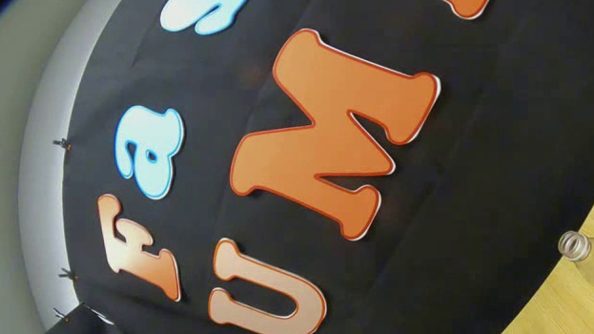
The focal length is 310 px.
Compute the depth of the spot at pixel <212, 249> in camera coordinates.
A. 69.0cm
B. 32.8cm
-> A
depth of the spot at pixel <514, 240>
A. 23.9cm
B. 11.9cm
C. 48.0cm
-> C
How far into the scene is the spot at pixel <427, 152>, counting from the camera?
A. 51.4cm
B. 96.6cm
-> A
What's the length of the vector from the spot at pixel <261, 94> to the spot at pixel <577, 89>?
A. 98.4cm
B. 39.4cm
C. 62.2cm
-> C
Give me the range from the camera to the spot at pixel <261, 94>.
A. 26.8cm
B. 58.6cm
C. 128.1cm
-> B
How far apart are the spot at pixel <427, 152> and the spot at pixel <395, 156> in real space, point to point?
A. 5.9cm
B. 3.5cm
-> A
